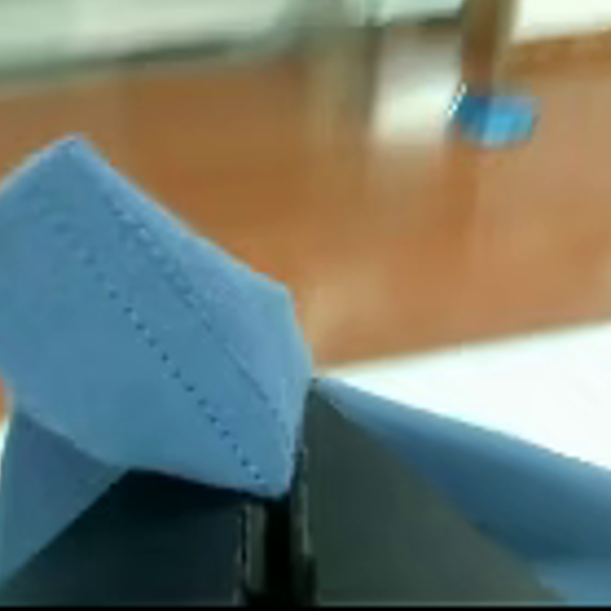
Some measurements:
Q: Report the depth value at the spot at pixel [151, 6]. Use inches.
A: 53.5 in
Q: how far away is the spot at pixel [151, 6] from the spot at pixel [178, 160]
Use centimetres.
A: 33.4 cm
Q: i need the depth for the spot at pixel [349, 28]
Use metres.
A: 1.397 m
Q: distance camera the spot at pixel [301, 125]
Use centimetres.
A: 119.8 cm
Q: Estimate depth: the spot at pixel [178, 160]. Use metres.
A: 1.130 m
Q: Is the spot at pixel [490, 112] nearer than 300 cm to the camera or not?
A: yep
